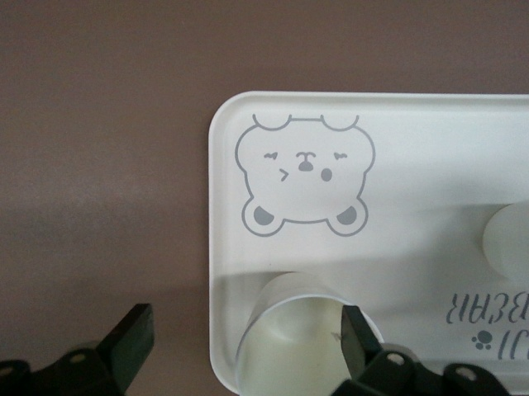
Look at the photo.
In the camera image, does the cup fail to be on the gripper's left?
Yes.
Want the cup closer to the image centre? Push it from which side, right or left?
Right.
